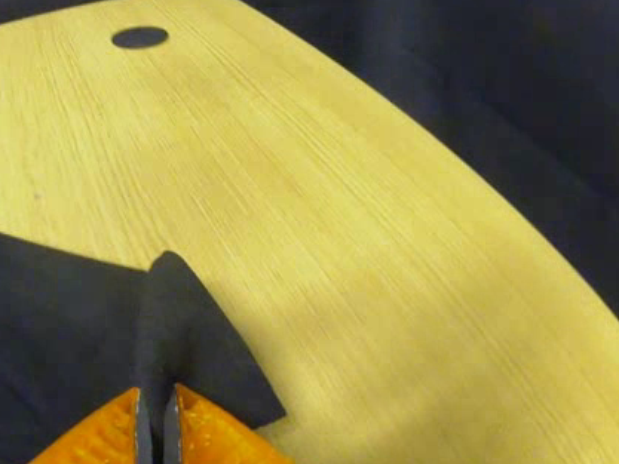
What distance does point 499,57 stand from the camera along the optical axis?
2.008ft

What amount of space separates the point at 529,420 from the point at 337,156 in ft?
0.694

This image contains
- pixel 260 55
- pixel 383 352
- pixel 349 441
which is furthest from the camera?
pixel 260 55

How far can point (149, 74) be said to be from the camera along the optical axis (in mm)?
364

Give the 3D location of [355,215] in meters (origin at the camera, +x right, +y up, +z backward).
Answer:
(0.027, 0.011, -0.278)

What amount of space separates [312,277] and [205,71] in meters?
0.235

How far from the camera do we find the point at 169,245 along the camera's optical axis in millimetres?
241

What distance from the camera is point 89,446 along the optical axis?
98 millimetres

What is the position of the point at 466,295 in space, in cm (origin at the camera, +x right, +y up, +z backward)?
(8.6, -3.6, -25.0)

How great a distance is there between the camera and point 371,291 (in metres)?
0.242

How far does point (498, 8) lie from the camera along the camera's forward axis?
22.31 inches

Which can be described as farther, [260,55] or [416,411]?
[260,55]

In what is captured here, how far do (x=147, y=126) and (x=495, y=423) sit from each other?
290mm

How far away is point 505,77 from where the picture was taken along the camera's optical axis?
0.623 m

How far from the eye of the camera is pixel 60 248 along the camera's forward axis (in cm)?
22.7

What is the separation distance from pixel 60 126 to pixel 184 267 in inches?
6.93

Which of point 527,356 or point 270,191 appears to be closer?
point 527,356

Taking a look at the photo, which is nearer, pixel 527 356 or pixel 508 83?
pixel 527 356

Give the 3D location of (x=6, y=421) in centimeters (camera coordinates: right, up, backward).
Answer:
(-11.5, -9.0, -15.5)

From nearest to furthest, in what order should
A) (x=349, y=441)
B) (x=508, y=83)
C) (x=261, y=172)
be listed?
1. (x=349, y=441)
2. (x=261, y=172)
3. (x=508, y=83)

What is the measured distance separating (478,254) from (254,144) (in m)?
0.160

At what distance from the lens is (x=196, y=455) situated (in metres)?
0.103

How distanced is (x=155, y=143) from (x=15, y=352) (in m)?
0.179
